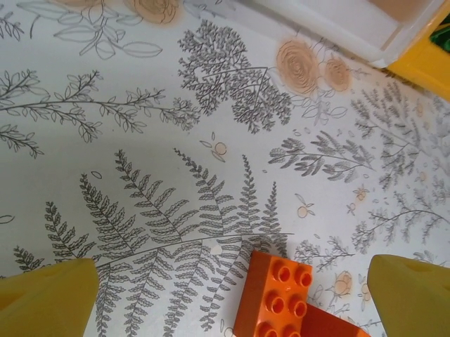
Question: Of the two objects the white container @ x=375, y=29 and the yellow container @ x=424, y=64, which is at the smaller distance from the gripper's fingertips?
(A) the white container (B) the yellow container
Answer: A

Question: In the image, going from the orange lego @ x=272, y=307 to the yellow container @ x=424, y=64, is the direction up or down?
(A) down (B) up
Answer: B

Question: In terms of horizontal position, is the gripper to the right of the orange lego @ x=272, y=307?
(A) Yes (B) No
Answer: B

